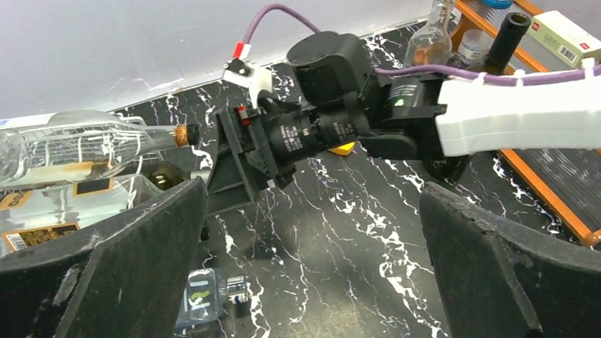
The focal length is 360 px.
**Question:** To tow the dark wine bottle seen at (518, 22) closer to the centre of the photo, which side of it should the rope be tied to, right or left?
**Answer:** Left

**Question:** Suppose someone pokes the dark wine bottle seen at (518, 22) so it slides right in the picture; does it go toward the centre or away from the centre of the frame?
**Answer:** Away from the centre

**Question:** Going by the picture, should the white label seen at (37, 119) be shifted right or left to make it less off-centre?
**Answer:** Right

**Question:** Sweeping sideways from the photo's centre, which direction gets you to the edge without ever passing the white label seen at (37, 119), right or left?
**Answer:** Right

